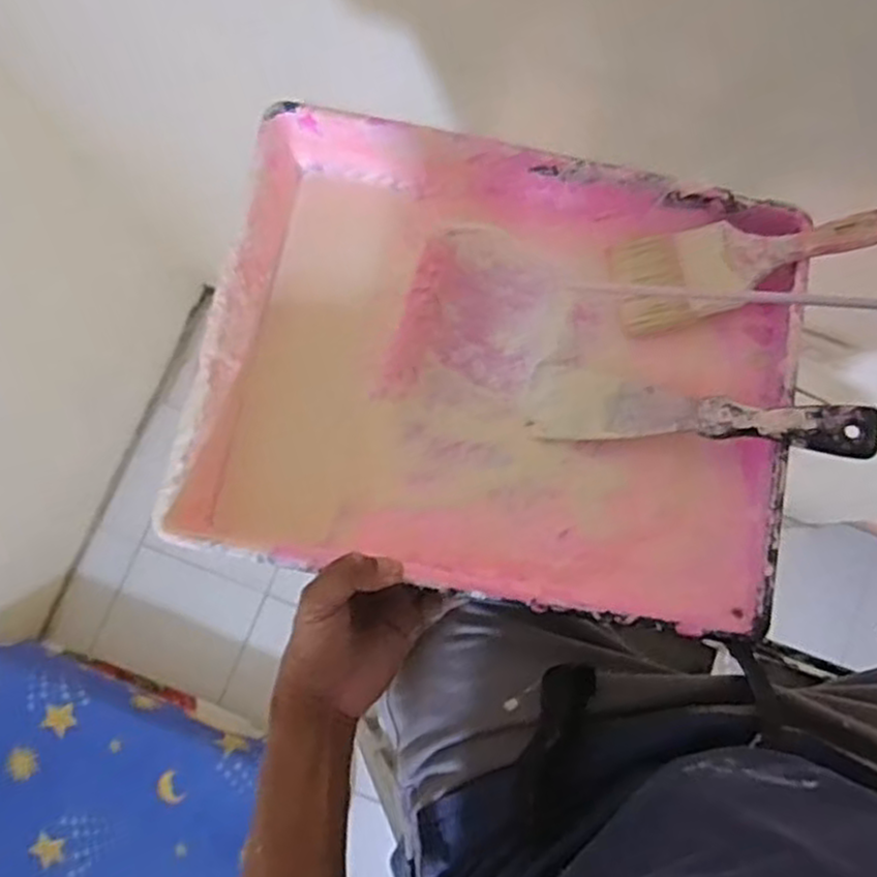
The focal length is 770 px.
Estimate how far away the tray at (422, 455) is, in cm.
49.5
